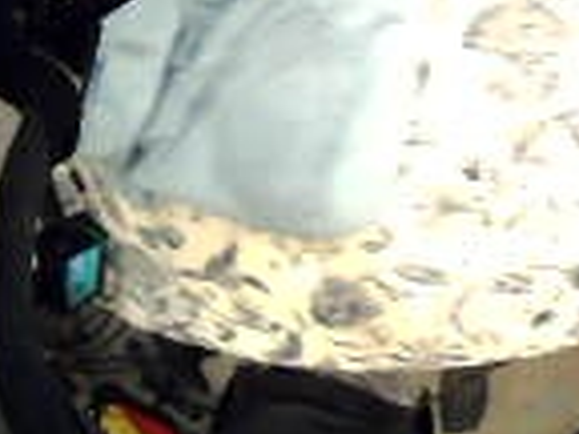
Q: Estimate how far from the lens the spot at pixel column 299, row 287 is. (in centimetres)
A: 33.4 cm
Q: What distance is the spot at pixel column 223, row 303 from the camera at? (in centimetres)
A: 37.4 cm
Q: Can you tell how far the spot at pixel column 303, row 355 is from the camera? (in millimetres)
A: 376 mm
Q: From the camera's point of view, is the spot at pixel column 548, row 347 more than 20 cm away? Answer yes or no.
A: yes
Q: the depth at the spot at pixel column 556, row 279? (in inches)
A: 10.0 in
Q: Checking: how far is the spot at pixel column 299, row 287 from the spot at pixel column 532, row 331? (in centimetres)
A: 26.1 cm
